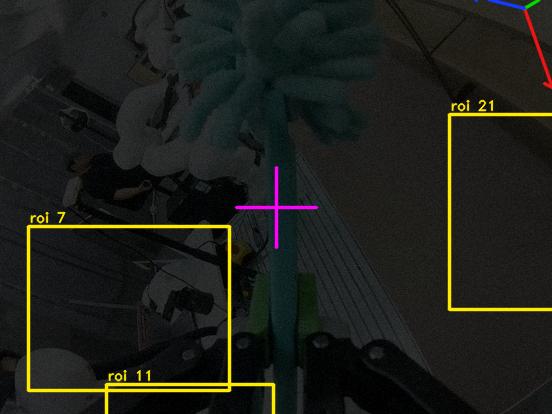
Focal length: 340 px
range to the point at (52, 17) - 3369 millimeters
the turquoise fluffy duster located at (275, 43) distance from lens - 99 millimeters
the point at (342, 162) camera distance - 891 millimeters
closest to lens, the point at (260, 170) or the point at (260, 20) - The point at (260, 20)
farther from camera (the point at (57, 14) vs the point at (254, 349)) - The point at (57, 14)
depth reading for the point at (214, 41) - 109 millimeters
